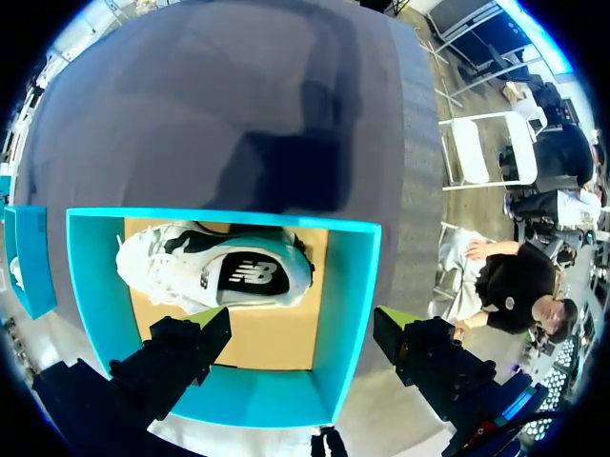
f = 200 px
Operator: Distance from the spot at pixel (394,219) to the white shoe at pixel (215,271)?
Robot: Roughly 29.3 cm.
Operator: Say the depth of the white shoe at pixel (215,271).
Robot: Roughly 17.7 cm from the viewpoint.
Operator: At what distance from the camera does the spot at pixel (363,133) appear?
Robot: 30.5 cm from the camera.
